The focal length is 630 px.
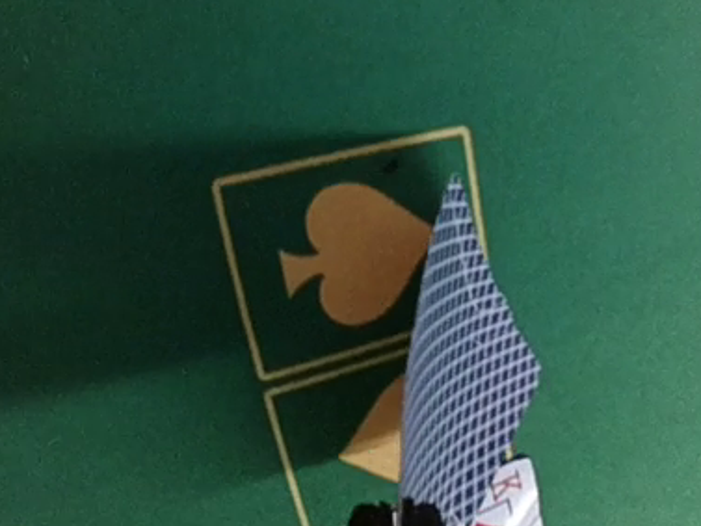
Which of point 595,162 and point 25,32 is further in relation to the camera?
point 595,162

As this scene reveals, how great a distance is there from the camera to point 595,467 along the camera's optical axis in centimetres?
16.5

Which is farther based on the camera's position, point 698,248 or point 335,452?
point 698,248

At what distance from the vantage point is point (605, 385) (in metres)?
0.160

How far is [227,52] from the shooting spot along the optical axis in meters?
0.115

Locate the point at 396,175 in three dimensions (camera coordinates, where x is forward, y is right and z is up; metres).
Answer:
(0.130, 0.010, 0.018)

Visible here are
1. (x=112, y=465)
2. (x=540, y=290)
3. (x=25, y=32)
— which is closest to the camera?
(x=25, y=32)

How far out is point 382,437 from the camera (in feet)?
0.465

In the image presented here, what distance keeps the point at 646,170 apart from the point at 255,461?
11.9 cm

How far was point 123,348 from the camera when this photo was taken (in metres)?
0.120

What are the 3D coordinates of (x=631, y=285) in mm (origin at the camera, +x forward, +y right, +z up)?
(155, 73, -7)

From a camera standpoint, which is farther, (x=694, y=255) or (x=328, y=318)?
(x=694, y=255)

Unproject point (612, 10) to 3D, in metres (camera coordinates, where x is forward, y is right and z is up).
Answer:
(0.137, 0.064, 0.062)

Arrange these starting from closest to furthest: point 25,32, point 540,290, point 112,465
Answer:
point 25,32 < point 112,465 < point 540,290

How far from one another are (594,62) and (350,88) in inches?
2.43

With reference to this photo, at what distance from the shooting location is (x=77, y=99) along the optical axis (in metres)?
0.108

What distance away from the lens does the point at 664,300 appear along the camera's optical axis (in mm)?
161

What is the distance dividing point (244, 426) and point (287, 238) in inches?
1.63

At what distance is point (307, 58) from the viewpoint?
119mm

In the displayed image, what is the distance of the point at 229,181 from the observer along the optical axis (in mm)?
120

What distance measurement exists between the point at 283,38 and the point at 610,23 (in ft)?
0.266

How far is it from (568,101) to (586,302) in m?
0.050
